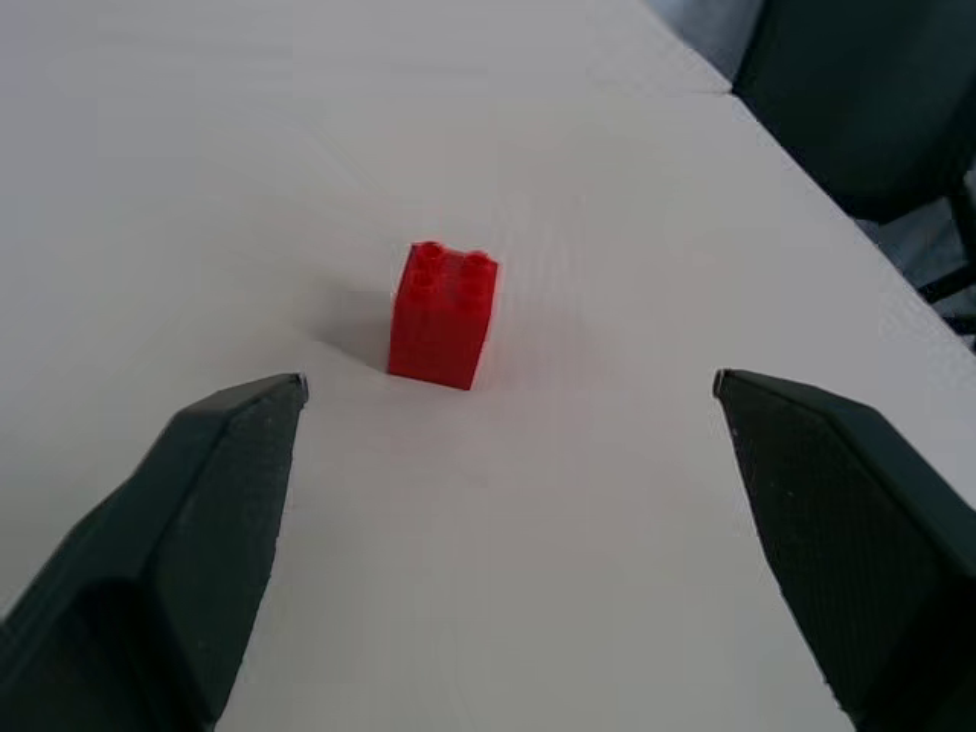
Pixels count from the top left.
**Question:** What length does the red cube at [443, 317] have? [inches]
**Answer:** It measures roughly 1.9 in.

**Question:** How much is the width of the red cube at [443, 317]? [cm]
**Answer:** Just about 3.1 cm.

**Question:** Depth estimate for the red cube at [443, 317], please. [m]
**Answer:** It's 0.195 m away.

